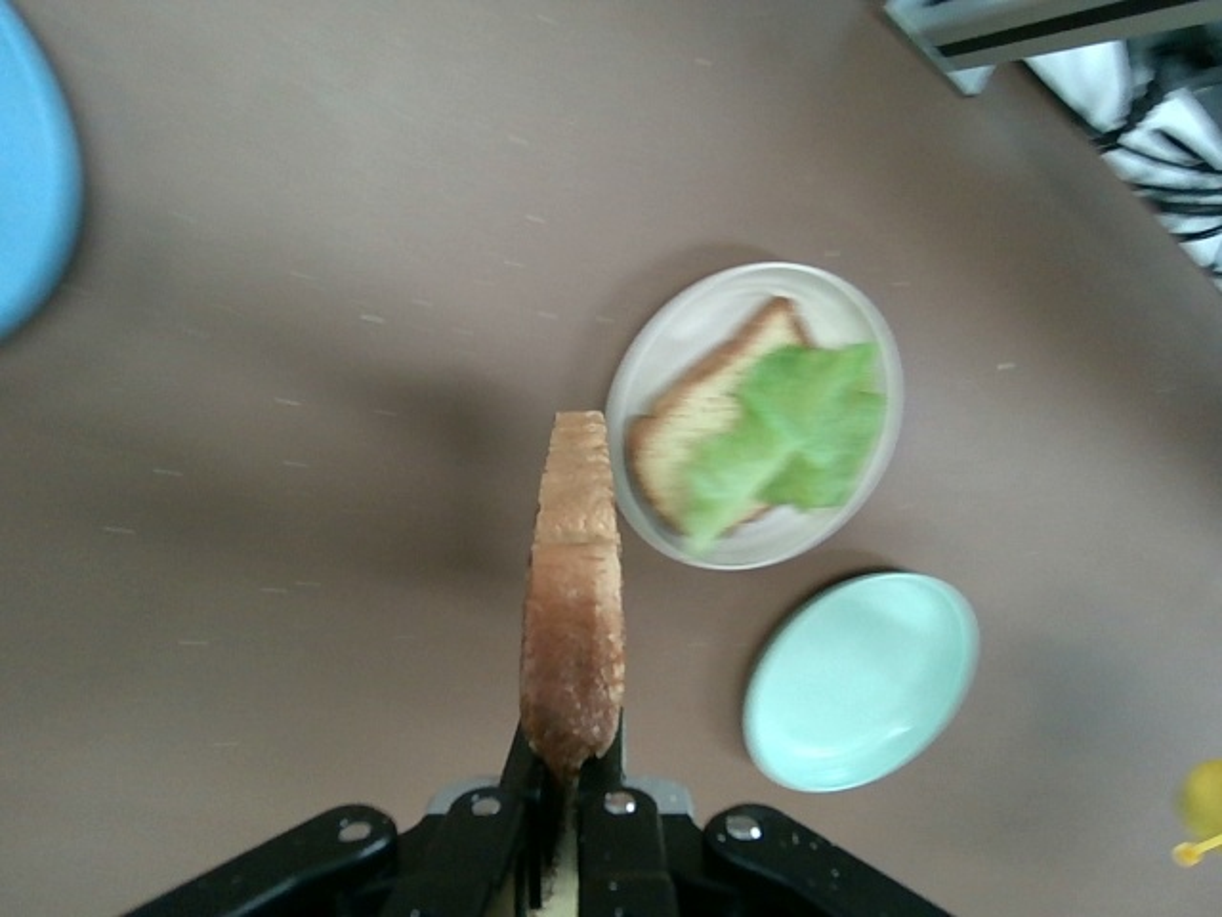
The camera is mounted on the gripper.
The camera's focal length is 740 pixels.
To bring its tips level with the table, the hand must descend 28.5 centimeters.
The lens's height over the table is 41.2 centimeters.
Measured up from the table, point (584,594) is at 29.2 centimeters.
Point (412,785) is 0.0 centimeters above the table.
